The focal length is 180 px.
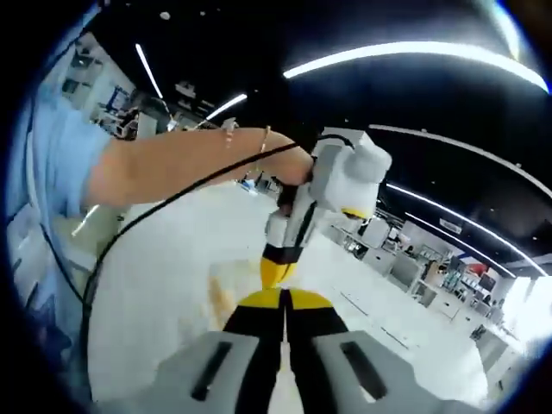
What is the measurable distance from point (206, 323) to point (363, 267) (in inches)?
25.32

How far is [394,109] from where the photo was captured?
87.27 inches

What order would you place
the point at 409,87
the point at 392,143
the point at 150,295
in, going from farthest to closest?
the point at 392,143 > the point at 409,87 > the point at 150,295

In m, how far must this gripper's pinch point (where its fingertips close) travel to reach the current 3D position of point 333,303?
0.204

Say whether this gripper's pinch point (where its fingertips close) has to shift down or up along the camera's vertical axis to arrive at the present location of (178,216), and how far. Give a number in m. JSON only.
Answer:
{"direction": "up", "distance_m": 0.042}

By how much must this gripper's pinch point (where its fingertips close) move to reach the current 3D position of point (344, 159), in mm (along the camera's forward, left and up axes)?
(37, -45, 103)

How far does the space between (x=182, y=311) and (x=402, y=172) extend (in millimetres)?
4689

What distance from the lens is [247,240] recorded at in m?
0.364

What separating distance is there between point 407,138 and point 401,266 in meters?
2.302

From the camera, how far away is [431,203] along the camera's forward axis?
367.8cm

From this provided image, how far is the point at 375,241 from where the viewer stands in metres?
2.375

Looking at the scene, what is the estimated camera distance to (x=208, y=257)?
233 mm

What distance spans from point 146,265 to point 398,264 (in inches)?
95.82

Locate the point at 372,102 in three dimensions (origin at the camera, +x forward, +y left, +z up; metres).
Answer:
(2.375, -1.413, 1.774)

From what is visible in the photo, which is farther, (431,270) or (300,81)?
(300,81)

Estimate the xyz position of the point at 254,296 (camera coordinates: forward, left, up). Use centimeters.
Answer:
(9.4, 1.8, -4.9)

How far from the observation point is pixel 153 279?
0.136 metres

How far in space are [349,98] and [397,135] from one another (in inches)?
44.24

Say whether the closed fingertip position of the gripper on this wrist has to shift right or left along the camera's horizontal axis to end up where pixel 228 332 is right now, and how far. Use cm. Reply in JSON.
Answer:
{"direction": "left", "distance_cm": 3.5}

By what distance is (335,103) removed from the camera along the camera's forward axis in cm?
287.5

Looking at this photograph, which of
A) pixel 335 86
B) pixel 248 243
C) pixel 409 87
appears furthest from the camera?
pixel 335 86

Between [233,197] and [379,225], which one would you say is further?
[379,225]

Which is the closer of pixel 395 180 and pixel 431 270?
pixel 431 270

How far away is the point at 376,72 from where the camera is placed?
1741mm

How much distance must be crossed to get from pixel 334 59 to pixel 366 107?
1210 millimetres

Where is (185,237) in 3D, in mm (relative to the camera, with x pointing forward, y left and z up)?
(242, 153, -42)

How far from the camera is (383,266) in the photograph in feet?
6.804
